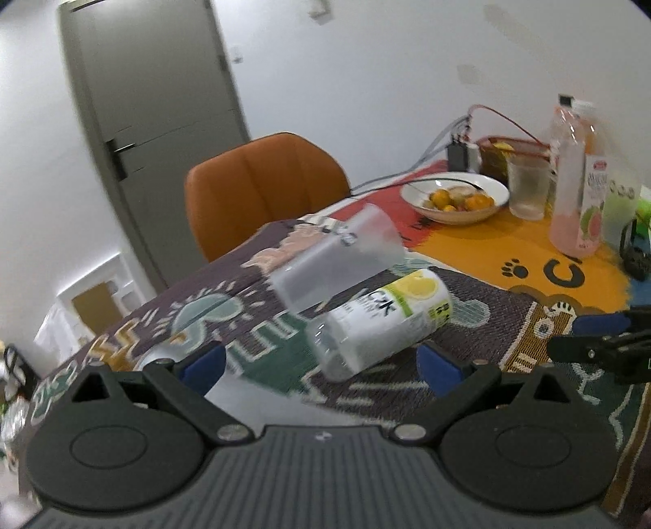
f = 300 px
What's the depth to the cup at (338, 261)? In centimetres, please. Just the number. 34.1
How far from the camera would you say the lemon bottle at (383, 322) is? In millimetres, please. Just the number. 242
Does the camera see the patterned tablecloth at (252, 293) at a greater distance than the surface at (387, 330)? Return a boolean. True
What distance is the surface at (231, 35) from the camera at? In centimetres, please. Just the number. 119.6
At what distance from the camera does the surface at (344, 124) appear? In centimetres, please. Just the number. 105.6
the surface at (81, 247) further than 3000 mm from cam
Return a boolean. False
